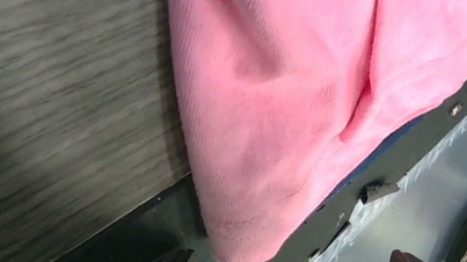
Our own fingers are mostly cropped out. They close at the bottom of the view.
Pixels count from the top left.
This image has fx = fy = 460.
> aligned with the pink cloth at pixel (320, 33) within 3cm?
No
> How far back from the lens is the pink cloth?
12.4cm
